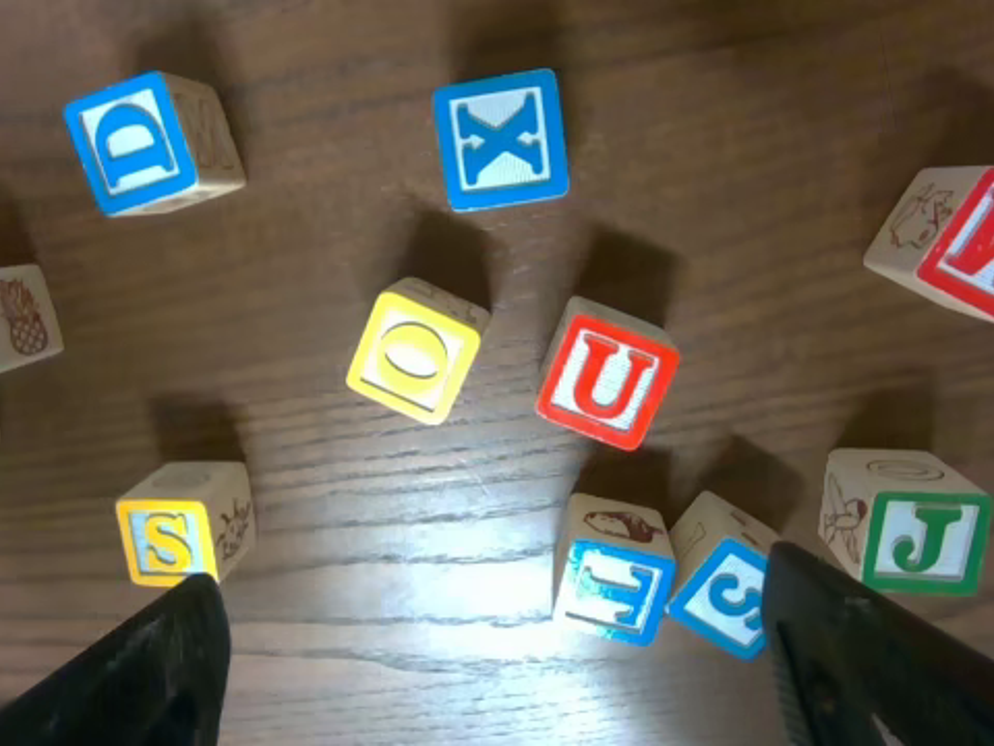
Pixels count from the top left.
Q1. After rotating this photo by 180 degrees, is the blue-edged block near (713, 608) to the right or left of the yellow cube near (419, 345)?
A1. Left

Q2. Someone behind the camera has a finger on the blue-edged block near (713, 608). Should I tell them to slide it right or left to reach the yellow cube near (419, 345)?
A2. Left

